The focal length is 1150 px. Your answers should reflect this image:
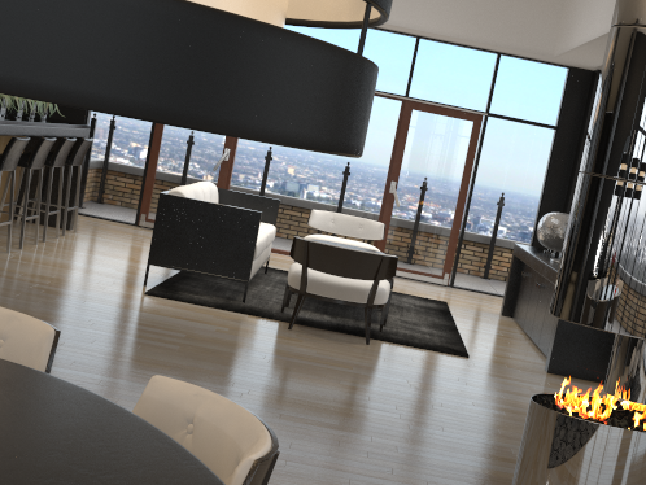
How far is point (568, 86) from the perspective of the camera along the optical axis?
12.9 metres

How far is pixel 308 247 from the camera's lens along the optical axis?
8304mm

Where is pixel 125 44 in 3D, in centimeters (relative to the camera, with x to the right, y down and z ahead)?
(-10, -10, 59)

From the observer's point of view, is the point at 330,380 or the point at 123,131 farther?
the point at 123,131

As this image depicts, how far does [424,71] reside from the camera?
1303cm

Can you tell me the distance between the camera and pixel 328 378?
693 cm

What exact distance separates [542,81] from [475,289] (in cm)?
251

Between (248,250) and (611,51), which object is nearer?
(611,51)

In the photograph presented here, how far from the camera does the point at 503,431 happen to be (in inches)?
251

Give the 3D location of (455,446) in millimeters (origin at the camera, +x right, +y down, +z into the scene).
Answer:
(684, 1050, 5832)

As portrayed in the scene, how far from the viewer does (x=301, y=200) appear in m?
15.0

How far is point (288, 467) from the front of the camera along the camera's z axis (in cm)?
493

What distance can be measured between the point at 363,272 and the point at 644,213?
13.2 ft

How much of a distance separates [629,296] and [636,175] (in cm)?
47

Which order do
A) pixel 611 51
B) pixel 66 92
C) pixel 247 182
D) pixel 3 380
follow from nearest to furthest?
pixel 66 92, pixel 3 380, pixel 611 51, pixel 247 182

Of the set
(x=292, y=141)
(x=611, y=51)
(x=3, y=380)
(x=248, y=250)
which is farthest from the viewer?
(x=248, y=250)

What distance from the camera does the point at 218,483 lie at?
210cm

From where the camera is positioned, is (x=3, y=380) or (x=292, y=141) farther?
(x=3, y=380)

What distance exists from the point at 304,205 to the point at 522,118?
11.0 feet

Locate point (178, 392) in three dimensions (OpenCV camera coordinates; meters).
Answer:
(-0.33, 0.35, 2.66)

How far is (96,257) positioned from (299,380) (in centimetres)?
397

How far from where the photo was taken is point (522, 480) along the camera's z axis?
182 inches

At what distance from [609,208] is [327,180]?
10.6 meters
